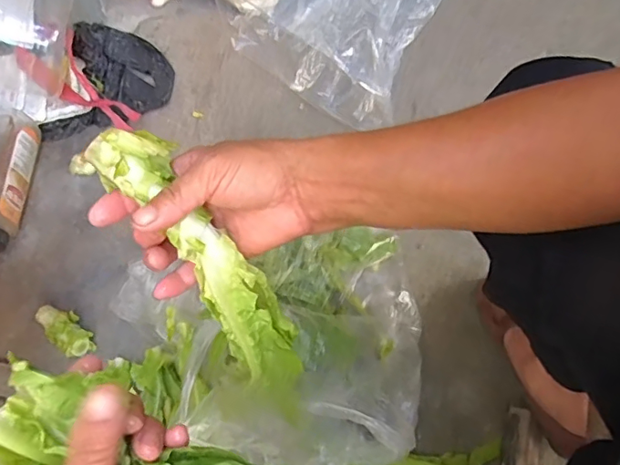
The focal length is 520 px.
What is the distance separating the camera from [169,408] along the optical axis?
594mm

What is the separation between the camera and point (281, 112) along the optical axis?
0.797 meters

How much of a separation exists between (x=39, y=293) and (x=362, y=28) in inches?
22.29

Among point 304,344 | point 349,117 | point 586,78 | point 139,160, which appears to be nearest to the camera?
point 586,78

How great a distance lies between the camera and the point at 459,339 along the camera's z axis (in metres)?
0.697

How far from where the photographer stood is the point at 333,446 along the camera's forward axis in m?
0.528

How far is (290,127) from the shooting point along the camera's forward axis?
0.805 metres

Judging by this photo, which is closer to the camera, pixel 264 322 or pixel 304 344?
pixel 264 322

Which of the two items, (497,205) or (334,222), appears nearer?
(497,205)

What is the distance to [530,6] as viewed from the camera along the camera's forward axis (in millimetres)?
897

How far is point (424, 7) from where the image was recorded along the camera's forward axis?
2.718 feet

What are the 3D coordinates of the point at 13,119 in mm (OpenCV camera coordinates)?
(-441, -168, 751)

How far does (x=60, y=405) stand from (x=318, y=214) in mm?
174

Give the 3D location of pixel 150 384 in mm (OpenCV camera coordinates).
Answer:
(-187, 178, 600)

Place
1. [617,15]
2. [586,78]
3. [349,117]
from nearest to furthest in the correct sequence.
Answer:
[586,78]
[349,117]
[617,15]

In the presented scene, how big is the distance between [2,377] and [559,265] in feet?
2.155

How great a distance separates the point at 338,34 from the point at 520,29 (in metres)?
0.386

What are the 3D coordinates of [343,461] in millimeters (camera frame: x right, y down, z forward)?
(34, 235, 534)

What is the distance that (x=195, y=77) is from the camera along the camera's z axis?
805 millimetres

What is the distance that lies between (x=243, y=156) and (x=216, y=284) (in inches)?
3.12

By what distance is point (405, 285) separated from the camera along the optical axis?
2.253 feet

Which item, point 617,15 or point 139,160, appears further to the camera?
point 617,15

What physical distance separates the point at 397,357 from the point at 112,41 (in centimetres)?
66.7
